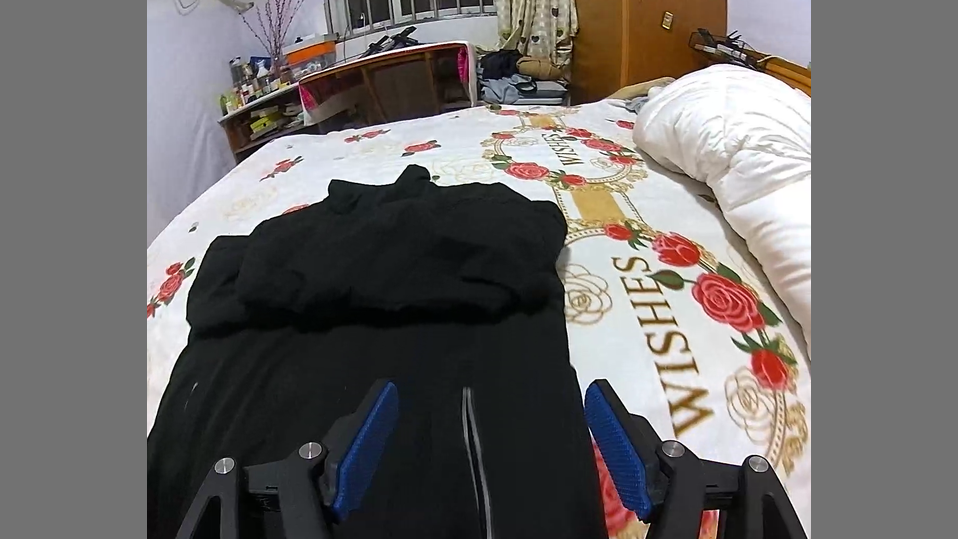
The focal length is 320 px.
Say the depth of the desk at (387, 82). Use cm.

154.1

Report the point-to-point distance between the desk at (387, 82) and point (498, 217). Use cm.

164.0

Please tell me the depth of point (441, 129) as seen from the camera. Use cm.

99.5

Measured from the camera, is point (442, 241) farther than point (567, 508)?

yep

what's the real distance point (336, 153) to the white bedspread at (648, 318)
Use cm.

98.1

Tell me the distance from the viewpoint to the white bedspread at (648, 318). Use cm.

33.8

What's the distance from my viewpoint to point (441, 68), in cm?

149.2

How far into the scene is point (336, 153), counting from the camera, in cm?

92.0

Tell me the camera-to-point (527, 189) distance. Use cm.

59.6

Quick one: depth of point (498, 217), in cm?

36.2

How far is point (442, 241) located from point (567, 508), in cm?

27.2

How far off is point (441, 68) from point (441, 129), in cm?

80.9

